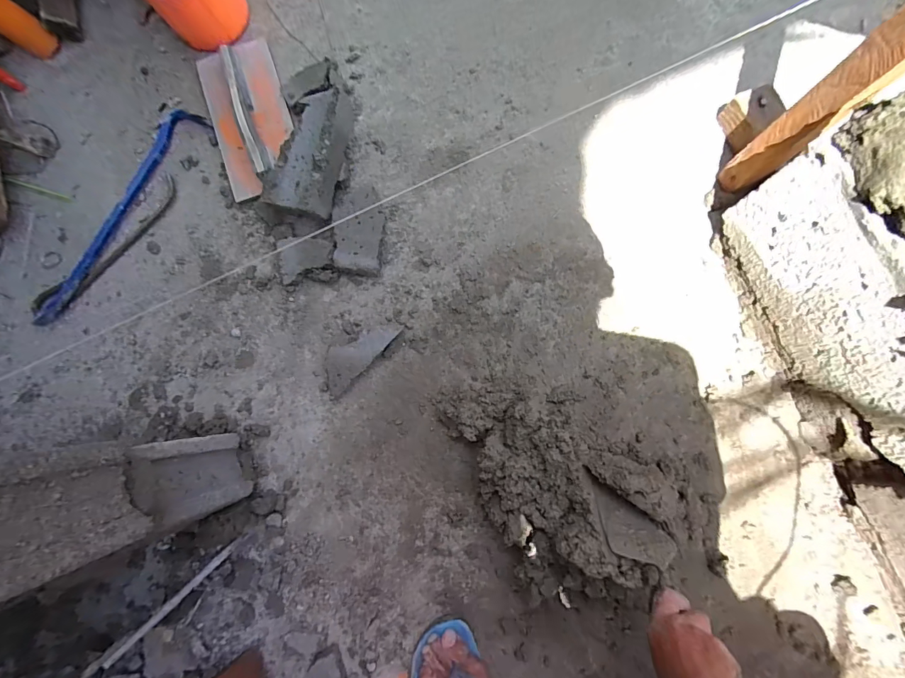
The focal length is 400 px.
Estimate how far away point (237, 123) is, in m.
0.662
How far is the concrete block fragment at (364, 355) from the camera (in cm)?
62.5
